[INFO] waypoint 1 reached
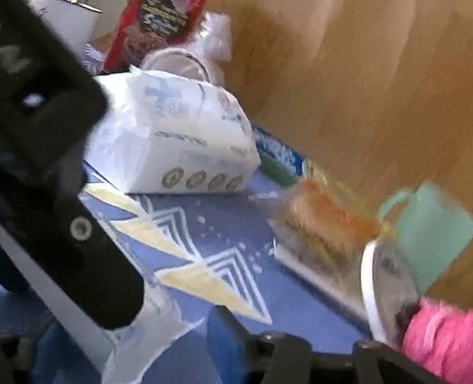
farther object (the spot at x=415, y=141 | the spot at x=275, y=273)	spot at x=415, y=141
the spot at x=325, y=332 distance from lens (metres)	0.256
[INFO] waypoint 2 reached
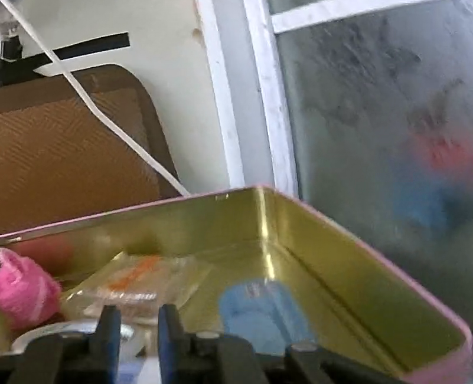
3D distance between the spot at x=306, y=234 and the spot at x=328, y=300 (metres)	0.058
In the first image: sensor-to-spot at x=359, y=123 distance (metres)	0.553
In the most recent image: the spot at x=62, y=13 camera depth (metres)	0.472
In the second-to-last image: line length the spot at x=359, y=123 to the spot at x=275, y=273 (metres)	0.328
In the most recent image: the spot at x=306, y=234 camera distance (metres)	0.347
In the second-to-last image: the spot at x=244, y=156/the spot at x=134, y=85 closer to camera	spot at x=134, y=85
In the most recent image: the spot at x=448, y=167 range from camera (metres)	0.351
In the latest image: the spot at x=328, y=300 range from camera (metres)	0.313
